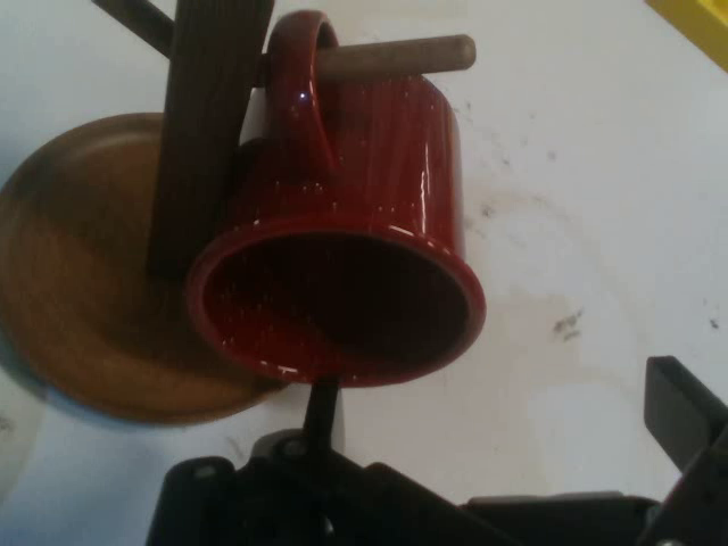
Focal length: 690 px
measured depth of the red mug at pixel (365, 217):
19.6 cm
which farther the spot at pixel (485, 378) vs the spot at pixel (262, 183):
the spot at pixel (485, 378)
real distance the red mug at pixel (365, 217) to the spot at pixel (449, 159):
5.5 cm
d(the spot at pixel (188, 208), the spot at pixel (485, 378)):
17.5 cm
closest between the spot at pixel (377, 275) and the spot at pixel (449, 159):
the spot at pixel (449, 159)
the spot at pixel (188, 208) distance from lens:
24.5 cm
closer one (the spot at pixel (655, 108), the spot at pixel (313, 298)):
the spot at pixel (313, 298)
